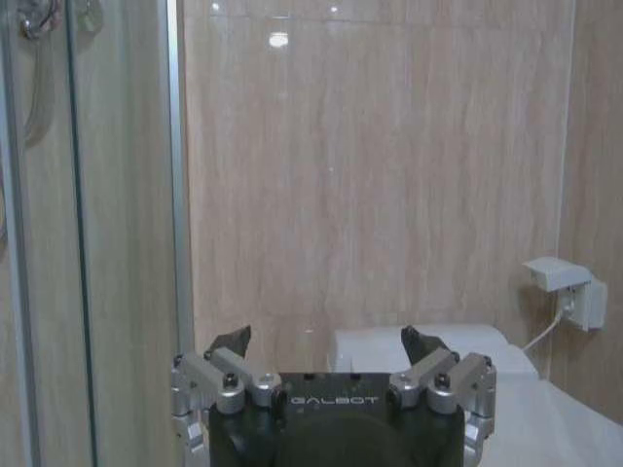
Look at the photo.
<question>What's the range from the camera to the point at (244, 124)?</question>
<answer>Approximately 806mm.</answer>
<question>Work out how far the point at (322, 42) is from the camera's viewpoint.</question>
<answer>Approximately 804mm.</answer>
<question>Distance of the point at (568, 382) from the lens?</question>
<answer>894mm, roughly.</answer>
